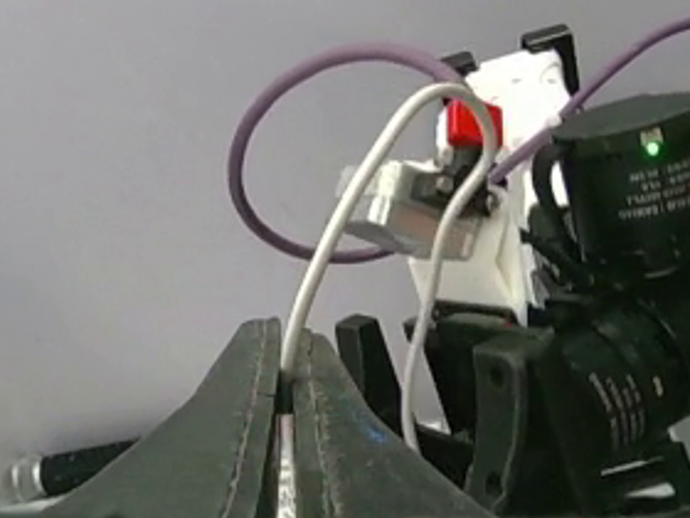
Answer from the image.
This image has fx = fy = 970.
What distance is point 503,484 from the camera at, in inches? Around 11.6 in.
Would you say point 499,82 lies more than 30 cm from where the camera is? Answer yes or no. Yes.
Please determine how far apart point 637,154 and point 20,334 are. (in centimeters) Around 70.7 cm.
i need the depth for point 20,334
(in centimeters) Around 90.8 cm.
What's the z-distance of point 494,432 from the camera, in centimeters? Around 30.1 cm.
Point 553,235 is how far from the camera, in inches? Around 14.7 in.
